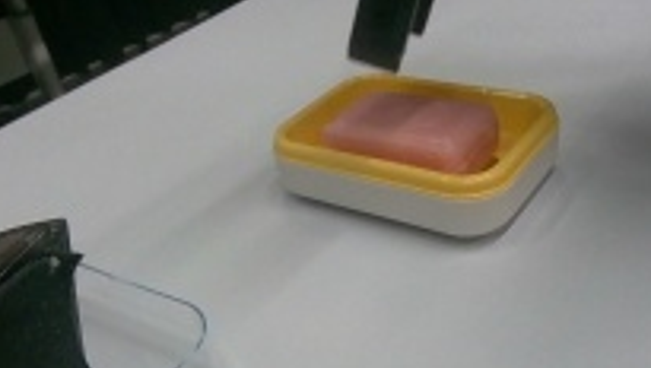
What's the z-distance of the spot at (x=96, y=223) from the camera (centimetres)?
38.7 centimetres
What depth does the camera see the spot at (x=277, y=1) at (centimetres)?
70.2 centimetres
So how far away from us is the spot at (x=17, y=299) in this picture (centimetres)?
7.6 centimetres
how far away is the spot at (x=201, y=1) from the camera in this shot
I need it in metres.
2.420 metres
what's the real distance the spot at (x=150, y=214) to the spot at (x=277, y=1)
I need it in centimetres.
37.6 centimetres
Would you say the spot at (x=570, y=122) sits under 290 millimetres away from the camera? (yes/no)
no
